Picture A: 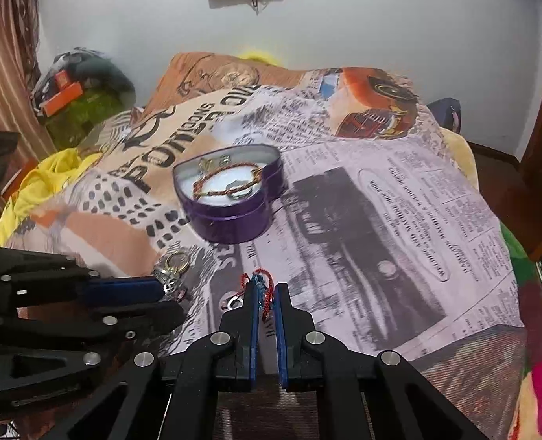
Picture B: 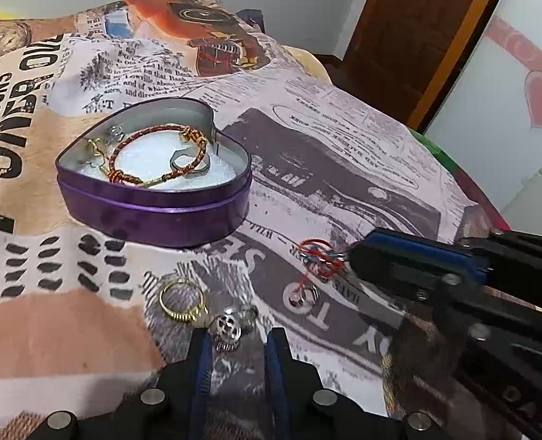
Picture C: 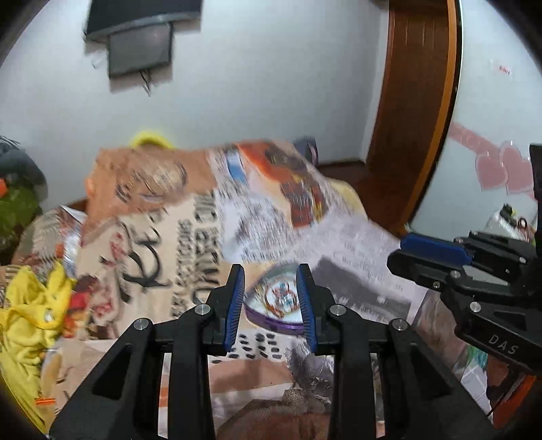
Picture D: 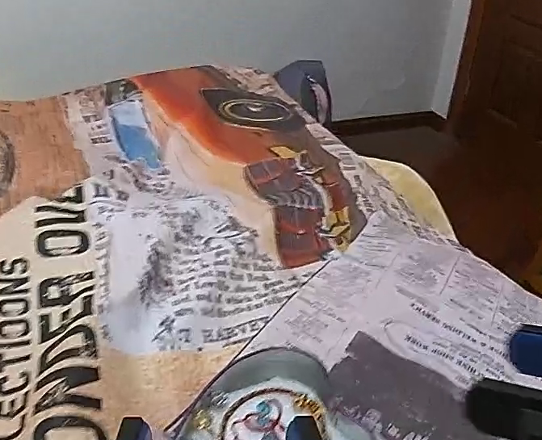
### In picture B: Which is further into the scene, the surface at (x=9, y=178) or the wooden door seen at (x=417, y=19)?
The wooden door seen at (x=417, y=19) is the farther one.

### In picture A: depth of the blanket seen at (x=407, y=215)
17.6 centimeters or so.

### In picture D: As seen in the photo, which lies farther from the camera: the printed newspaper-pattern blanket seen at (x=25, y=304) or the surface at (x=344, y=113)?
The surface at (x=344, y=113) is the farther one.

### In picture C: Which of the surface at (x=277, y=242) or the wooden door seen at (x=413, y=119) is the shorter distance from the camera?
The nearer one is the surface at (x=277, y=242).

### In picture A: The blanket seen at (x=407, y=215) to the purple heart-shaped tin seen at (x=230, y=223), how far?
Somewhere around 14.0 centimeters.

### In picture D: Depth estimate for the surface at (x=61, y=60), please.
Roughly 128.2 centimeters from the viewpoint.

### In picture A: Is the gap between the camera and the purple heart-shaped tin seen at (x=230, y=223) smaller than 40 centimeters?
Yes.

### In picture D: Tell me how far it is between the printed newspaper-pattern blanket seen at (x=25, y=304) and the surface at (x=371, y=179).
Approximately 39.2 centimeters.

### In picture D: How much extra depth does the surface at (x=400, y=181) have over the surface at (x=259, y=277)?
That's about 24.2 centimeters.

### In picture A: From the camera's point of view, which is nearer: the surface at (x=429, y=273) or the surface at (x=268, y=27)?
Going with the surface at (x=429, y=273).

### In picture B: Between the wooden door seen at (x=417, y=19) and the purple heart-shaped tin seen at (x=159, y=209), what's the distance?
About 202.2 centimeters apart.

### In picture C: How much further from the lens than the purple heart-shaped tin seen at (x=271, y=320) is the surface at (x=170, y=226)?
Depth difference is 11.8 centimeters.

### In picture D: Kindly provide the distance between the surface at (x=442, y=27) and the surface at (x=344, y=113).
About 65.7 centimeters apart.

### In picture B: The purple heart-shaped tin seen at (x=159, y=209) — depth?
The camera is 13.1 centimeters from the purple heart-shaped tin seen at (x=159, y=209).

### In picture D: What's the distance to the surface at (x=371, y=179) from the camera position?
Approximately 55.8 centimeters.

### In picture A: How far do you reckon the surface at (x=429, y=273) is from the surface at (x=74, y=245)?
Around 26.4 centimeters.

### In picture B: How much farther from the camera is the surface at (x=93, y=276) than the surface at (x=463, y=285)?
by 2.8 centimeters

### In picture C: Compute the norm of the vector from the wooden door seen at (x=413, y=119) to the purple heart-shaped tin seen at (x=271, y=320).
201.8 centimeters

